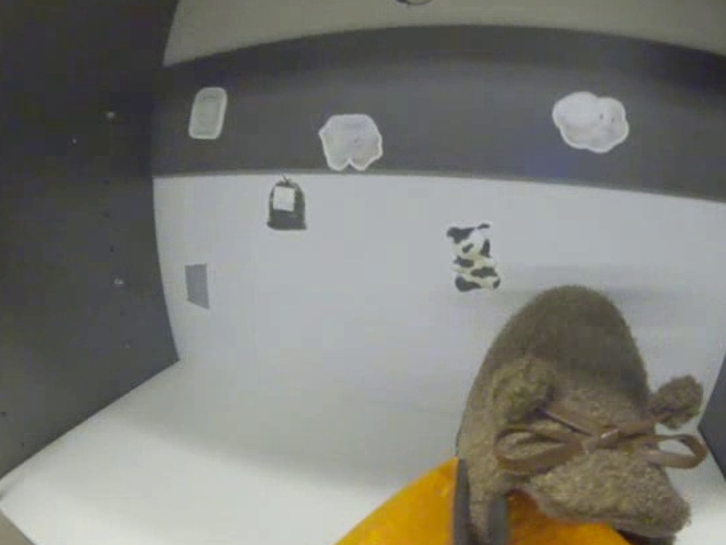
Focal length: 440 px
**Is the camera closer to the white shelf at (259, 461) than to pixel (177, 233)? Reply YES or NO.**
YES.

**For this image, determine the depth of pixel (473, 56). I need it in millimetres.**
About 240 millimetres.

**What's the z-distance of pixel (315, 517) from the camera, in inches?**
About 8.9 inches.

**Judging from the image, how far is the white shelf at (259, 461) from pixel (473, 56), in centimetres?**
About 34.1 centimetres.

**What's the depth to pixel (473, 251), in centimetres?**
About 27.5 centimetres.

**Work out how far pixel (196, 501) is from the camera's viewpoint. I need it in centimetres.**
About 22.8 centimetres.

